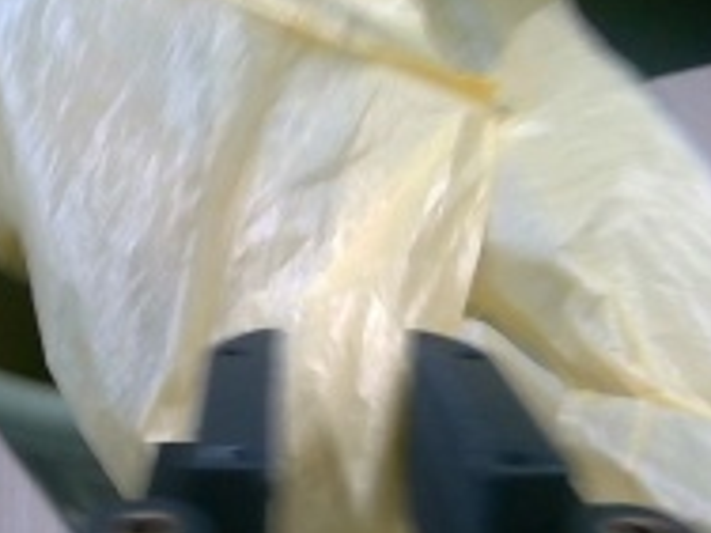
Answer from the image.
Compute the depth of pixel 508,402 in camera coordinates. Measure in centimeters.
Answer:
Approximately 8.8 centimetres.
Is pixel 398,209 more distant from the camera than 26 centimetres? True or false?
Answer:
False.
Which is nearer to the camera, would you say: pixel 141,103 or pixel 255,485?
Answer:
Pixel 255,485.
What's the distance from my viewpoint to pixel 183,187? Measure in centimeters.
Answer:
Approximately 15.5 centimetres.
Give an estimate of the distance between pixel 183,187 and pixel 92,69. Measure in centimeters.
Answer:
Approximately 3.5 centimetres.
Estimate the camera's range to pixel 225,493. Measure in centimeters.
Answer:
Approximately 7.3 centimetres.
